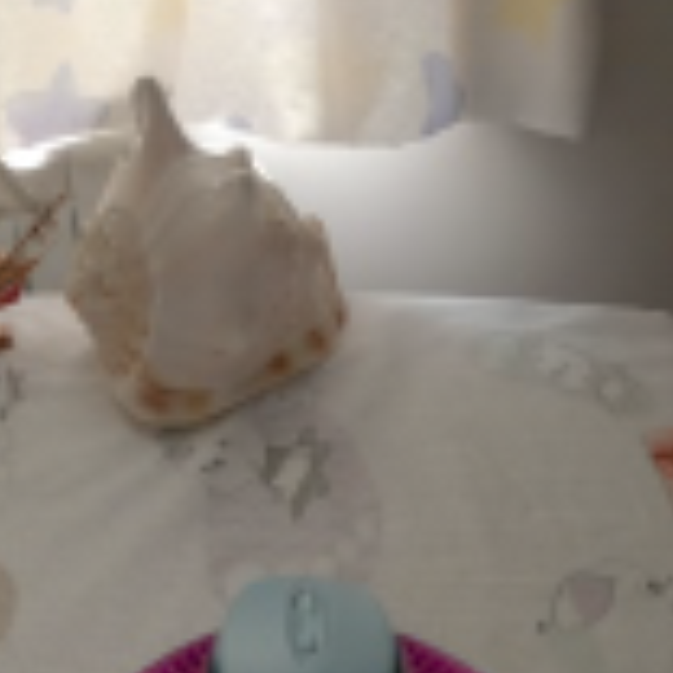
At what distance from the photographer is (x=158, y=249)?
0.298 meters

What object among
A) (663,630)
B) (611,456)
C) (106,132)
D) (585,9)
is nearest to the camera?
(663,630)

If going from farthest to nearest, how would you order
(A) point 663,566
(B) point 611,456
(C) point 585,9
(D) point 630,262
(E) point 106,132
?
(D) point 630,262, (E) point 106,132, (C) point 585,9, (B) point 611,456, (A) point 663,566

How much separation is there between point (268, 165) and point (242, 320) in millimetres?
365

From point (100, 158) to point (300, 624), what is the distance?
0.573 meters

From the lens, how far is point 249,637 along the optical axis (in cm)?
12.0

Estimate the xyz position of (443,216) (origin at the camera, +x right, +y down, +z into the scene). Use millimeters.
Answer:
(125, -144, 654)

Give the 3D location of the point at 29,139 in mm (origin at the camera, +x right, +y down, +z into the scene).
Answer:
(-334, -234, 537)

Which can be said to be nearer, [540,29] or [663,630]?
[663,630]

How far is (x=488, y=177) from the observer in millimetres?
628

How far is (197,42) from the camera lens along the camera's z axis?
0.508m

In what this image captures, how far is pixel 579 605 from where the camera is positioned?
21.4 centimetres

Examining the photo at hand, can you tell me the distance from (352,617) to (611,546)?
0.180 metres

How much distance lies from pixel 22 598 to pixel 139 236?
202 mm

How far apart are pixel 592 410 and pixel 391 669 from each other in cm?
27.0

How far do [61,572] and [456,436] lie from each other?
0.726ft

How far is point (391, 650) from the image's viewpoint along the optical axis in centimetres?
12.4

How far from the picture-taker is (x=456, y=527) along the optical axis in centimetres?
25.6

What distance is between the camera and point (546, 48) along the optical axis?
503 millimetres

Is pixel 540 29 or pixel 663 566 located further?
pixel 540 29

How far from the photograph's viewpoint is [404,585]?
227mm

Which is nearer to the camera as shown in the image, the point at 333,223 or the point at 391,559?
the point at 391,559

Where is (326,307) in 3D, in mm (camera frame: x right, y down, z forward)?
(-7, -21, 403)
